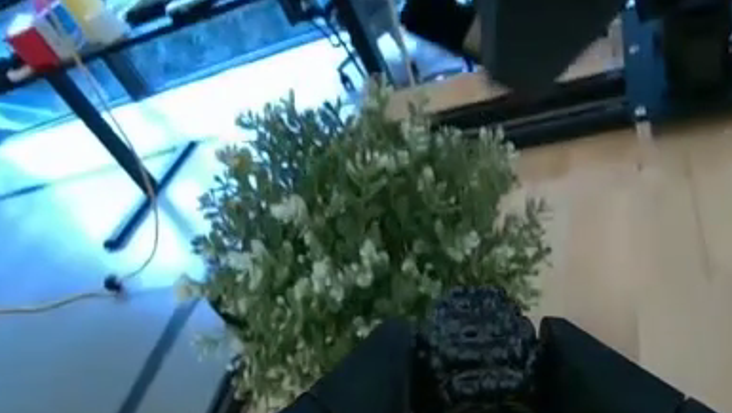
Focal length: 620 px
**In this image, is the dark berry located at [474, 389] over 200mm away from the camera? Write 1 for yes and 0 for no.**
0

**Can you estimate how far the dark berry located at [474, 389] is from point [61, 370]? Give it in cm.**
248.2cm

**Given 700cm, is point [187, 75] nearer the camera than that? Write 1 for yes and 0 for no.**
1

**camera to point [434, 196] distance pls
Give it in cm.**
26.8cm

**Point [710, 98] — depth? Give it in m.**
0.474m

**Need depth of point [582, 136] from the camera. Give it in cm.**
54.4cm

